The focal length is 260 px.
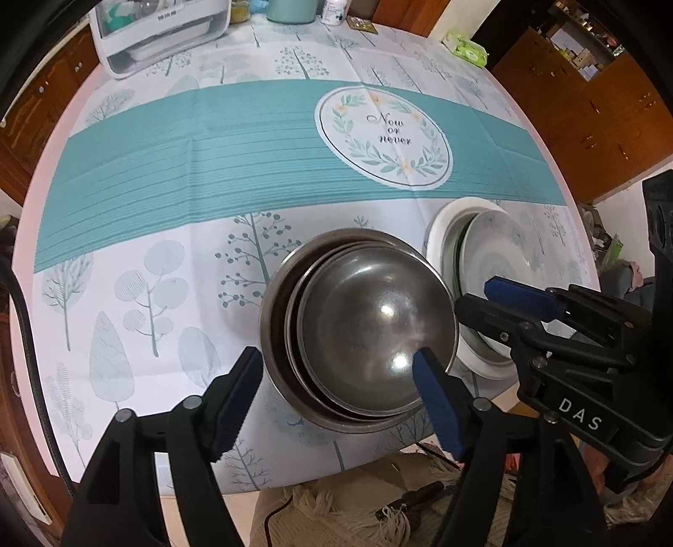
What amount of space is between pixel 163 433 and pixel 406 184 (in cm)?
31.0

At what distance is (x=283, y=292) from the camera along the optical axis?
0.550ft

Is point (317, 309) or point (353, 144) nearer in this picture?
point (317, 309)

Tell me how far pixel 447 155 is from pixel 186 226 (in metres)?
0.347

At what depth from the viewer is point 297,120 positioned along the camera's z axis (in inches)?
10.48

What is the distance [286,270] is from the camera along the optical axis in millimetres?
172

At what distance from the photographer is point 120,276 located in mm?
183

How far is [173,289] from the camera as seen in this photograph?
0.641ft

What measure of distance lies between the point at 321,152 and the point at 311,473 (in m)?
0.327

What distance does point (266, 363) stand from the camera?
6.22 inches

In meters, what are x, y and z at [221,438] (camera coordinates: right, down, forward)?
(-0.037, 0.050, 0.068)

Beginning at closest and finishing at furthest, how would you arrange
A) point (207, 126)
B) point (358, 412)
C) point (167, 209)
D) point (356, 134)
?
1. point (358, 412)
2. point (167, 209)
3. point (207, 126)
4. point (356, 134)

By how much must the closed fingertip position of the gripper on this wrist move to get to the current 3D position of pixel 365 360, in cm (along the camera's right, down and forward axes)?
(1.9, 1.2, 2.6)

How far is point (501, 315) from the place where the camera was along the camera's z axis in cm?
11.4

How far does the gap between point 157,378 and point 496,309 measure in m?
0.255

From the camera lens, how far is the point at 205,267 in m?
0.206

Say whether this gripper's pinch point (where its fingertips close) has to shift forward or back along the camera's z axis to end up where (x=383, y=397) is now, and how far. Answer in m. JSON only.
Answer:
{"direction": "forward", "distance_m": 0.022}

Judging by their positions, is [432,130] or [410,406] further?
[432,130]

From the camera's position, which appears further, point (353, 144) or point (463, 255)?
point (353, 144)

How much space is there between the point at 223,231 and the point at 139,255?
89 mm

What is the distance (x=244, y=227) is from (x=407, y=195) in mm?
182

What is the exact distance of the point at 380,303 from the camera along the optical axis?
0.163 meters

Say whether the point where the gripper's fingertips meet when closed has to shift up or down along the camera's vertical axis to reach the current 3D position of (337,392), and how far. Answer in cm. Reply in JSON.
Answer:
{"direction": "down", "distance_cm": 2.8}

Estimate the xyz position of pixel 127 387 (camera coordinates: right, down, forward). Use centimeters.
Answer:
(-18.7, 9.2, 16.3)

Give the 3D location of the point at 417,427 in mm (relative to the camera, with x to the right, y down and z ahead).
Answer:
(82, 141, 219)

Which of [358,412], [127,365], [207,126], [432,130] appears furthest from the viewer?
[432,130]

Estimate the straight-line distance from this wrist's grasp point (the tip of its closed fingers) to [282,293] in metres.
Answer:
0.058
